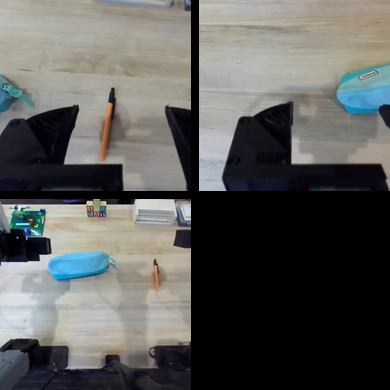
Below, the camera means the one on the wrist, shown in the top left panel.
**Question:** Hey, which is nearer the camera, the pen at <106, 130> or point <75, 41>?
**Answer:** The pen at <106, 130>.

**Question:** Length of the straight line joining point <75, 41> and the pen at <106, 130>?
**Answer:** 8.2 inches.

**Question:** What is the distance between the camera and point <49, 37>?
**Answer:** 17.7 inches.

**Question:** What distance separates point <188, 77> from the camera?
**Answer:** 15.2 inches.

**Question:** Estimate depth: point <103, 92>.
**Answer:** 16.0 inches.

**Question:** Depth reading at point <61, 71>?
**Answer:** 16.9 inches.

